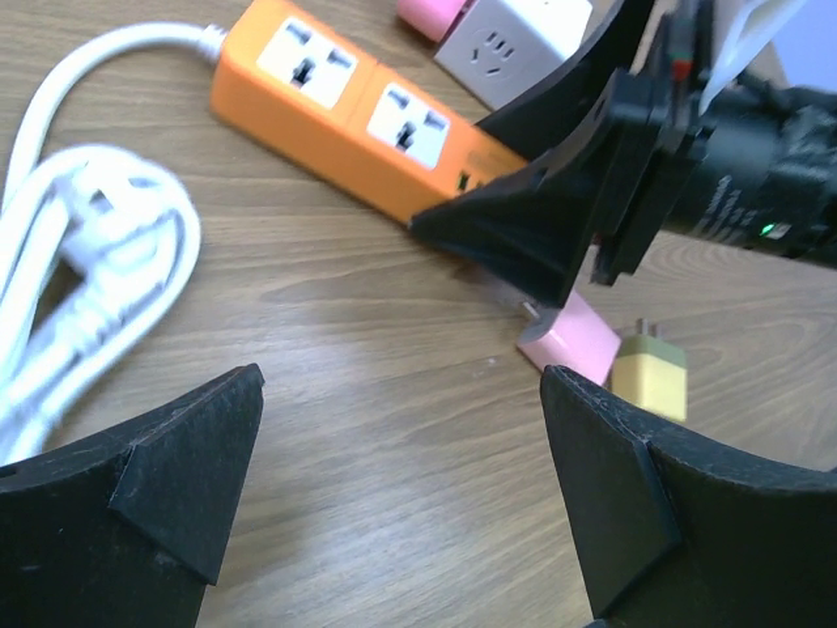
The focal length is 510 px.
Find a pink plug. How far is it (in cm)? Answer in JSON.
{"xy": [570, 336], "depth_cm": 25.9}
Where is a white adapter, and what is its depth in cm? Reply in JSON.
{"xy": [504, 45], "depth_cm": 27.7}
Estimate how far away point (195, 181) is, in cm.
20.8
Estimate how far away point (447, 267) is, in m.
0.26
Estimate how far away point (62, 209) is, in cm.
16.2
